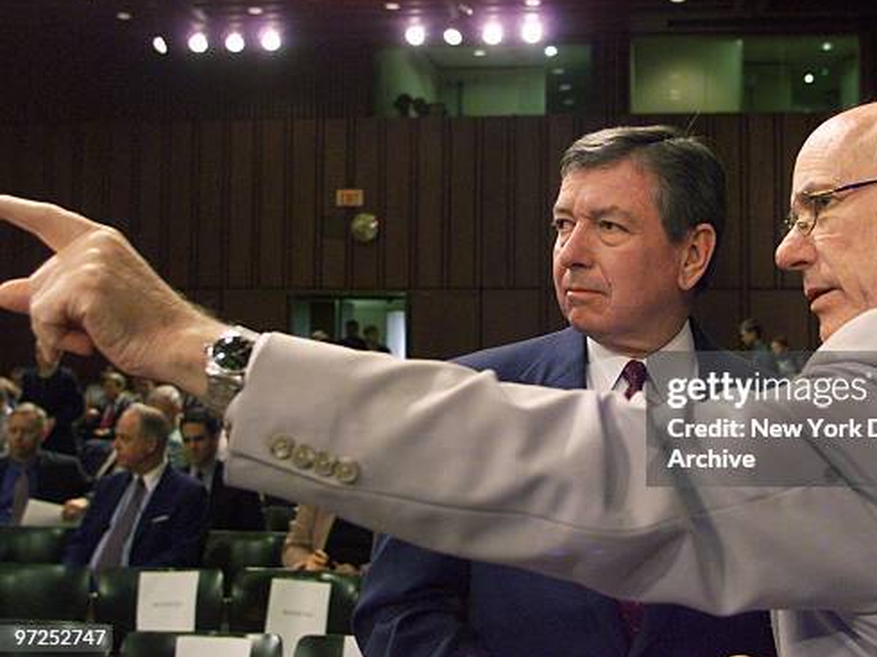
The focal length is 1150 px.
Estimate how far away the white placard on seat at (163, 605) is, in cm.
353.5
